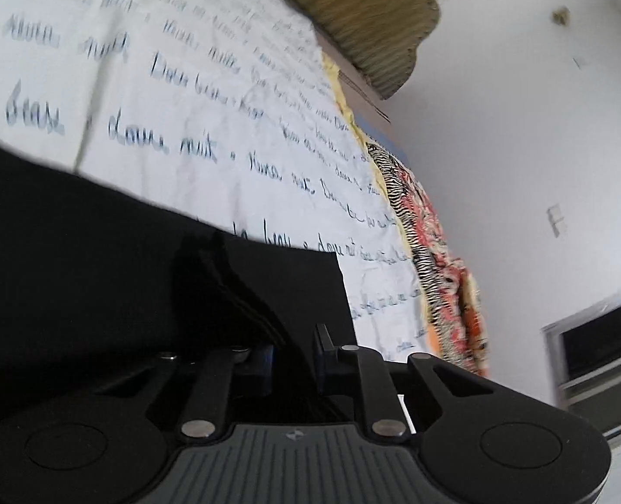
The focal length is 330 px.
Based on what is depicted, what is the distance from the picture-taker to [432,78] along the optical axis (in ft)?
5.918

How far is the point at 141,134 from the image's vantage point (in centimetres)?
16.1

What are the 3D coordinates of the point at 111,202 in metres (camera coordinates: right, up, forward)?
(-0.086, 0.022, 0.123)

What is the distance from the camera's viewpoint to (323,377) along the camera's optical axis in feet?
0.334

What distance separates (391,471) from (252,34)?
459mm

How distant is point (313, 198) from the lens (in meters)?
0.315

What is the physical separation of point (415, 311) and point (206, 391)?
46.9 centimetres

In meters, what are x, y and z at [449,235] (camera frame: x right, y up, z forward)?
(0.822, 0.098, 1.812)

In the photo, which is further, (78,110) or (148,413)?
(78,110)

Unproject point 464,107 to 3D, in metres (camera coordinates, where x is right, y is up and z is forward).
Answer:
(0.961, 0.891, 1.724)

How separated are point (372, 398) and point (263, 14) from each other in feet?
1.895

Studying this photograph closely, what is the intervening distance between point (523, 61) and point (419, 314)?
198.6 centimetres

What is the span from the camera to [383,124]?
1280mm

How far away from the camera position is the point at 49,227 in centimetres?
9.5

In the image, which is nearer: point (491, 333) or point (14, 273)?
point (14, 273)

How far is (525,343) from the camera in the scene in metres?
1.605

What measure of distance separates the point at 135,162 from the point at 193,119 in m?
0.068

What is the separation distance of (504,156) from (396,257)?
161.2 cm

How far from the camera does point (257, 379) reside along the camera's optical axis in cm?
9.3

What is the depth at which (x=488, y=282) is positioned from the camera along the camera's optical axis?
1706 millimetres

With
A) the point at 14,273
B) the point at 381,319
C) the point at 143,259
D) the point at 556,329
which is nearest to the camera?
the point at 14,273

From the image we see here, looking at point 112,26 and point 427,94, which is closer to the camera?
point 112,26

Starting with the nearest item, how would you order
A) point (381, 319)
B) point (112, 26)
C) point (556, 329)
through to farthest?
1. point (112, 26)
2. point (381, 319)
3. point (556, 329)
